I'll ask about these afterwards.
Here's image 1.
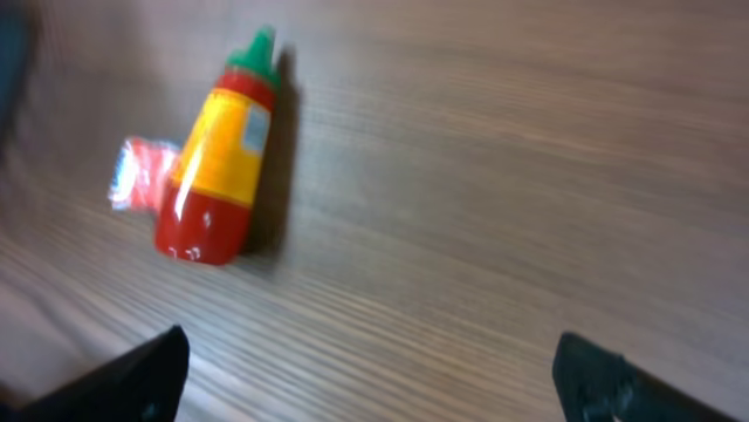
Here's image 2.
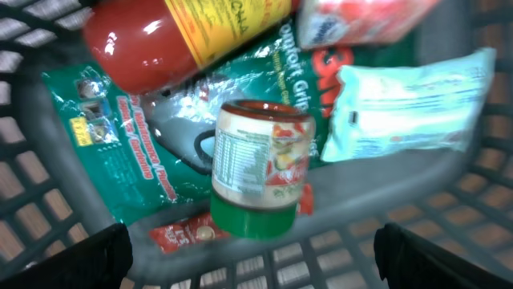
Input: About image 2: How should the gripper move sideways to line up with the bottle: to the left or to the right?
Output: left
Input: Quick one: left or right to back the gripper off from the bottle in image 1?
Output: right
